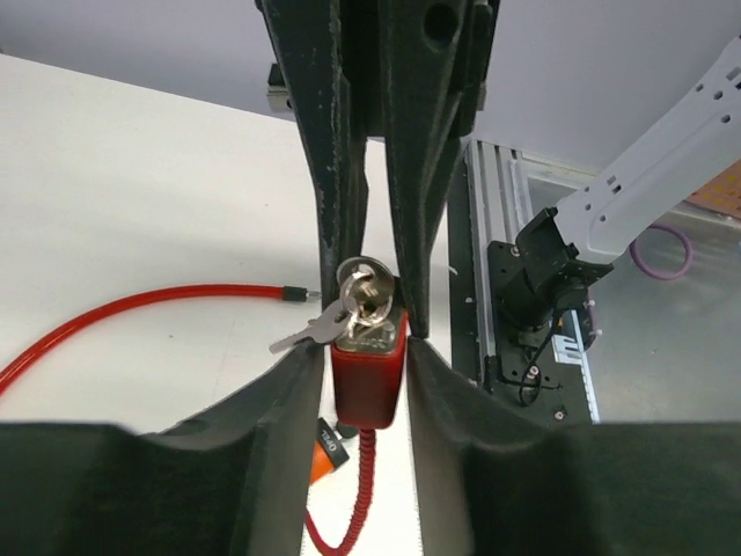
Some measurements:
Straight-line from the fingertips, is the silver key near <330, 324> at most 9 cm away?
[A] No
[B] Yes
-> B
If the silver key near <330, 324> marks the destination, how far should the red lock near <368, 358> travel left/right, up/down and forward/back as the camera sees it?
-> 1.0 cm to the left, then 0.8 cm up, then 0.2 cm forward
